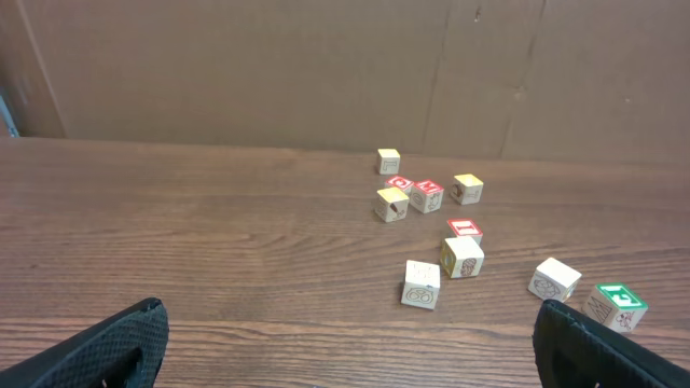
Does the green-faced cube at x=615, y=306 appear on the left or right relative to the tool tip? Right
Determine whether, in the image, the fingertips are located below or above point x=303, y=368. Above
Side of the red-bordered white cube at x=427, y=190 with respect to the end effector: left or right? Right
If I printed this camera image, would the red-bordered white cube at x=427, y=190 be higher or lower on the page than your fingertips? Higher
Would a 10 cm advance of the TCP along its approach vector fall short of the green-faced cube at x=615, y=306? Yes
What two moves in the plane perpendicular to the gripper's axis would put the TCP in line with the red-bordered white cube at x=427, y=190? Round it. 10 cm right; 12 cm down
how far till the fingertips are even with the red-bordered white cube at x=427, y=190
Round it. 33 cm
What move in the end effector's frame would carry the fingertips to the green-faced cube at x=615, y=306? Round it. 23 cm right; 14 cm down; 15 cm forward
